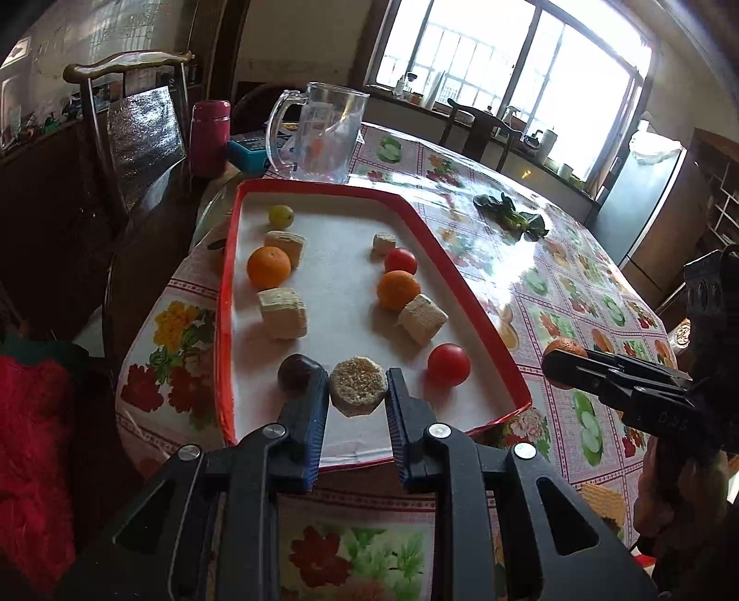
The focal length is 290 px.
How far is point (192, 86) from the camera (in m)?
0.929
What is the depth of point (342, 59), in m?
1.217
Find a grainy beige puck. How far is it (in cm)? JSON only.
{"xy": [358, 386], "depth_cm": 10.4}
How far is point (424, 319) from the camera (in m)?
0.212
